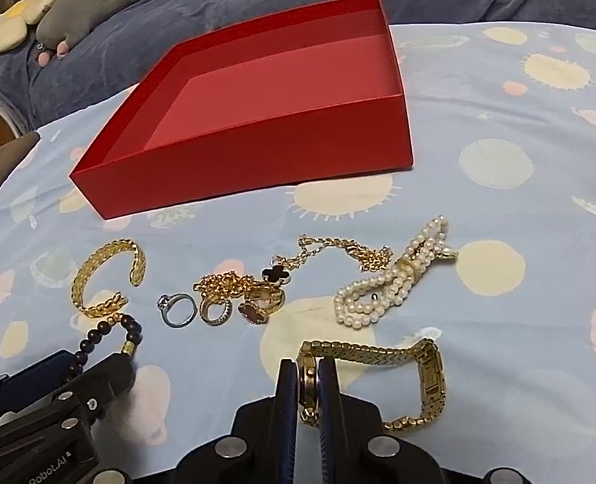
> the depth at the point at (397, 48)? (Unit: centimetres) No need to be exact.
35 cm.
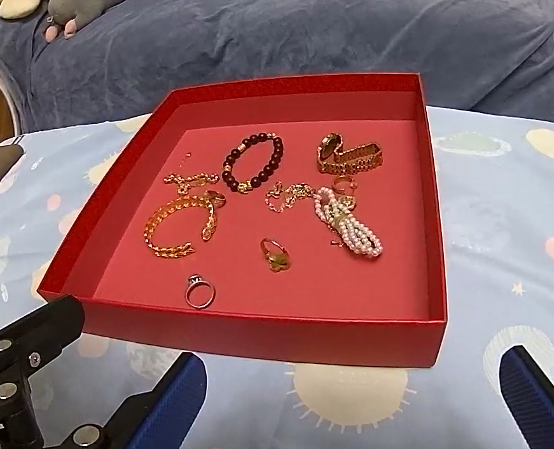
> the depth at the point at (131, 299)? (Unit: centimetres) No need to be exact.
26 cm.
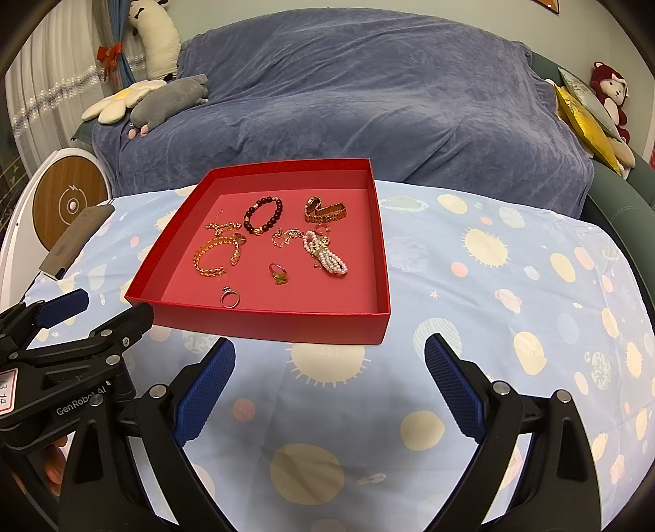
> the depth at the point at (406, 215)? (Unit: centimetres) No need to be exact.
31 cm.
